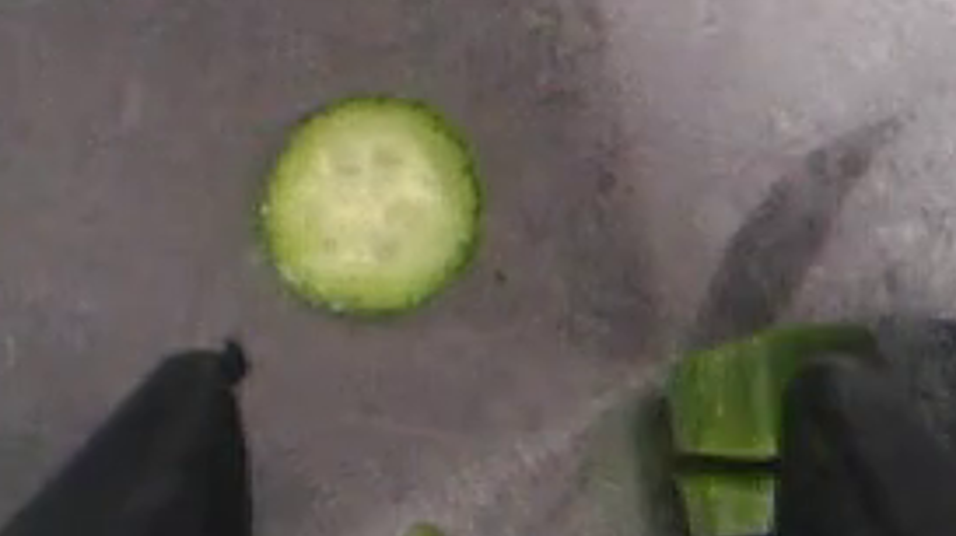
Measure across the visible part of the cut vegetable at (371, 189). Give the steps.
Real size ≈ 2.3 cm
Edge pixels: (371, 99), (371, 313)
Size in the image = 313 - 99 = 214 px
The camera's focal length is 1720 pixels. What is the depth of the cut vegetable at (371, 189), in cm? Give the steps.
Distance = focal length * real size / size in the image = 1720 * 2.3 / 214 = 18.5 cm
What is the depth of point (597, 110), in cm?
21.0
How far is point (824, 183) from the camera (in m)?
0.218
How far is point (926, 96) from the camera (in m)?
0.227
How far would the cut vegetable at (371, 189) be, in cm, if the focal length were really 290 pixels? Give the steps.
Distance = focal length * real size / size in the image = 290 * 2.3 / 214 = 3.1 cm
